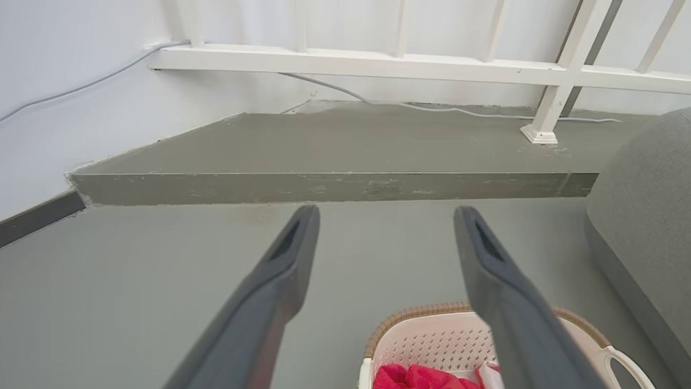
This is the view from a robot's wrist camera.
Input: From the camera, how far is the spot at pixel (x=127, y=86)? Roughly is fine.
Output: 25 inches
Input: From where the camera stands, is the spot at pixel (x=309, y=150) or the spot at pixel (x=54, y=346) closer?
Output: The spot at pixel (x=54, y=346)
Input: Compared with the spot at pixel (x=293, y=4), is the spot at pixel (x=184, y=388) closer to the camera?
Output: Yes
Input: Can you tell how far the spot at pixel (x=113, y=94) is from the camera? Roughly is fine.
Output: 25 inches
Input: Find the depth of the spot at pixel (x=103, y=125). Roughly is fine.
Output: 26 inches
Input: How far do you reckon the spot at pixel (x=127, y=86) is from the spot at pixel (x=113, y=94)? Roughly is fine.
Output: 1 inch
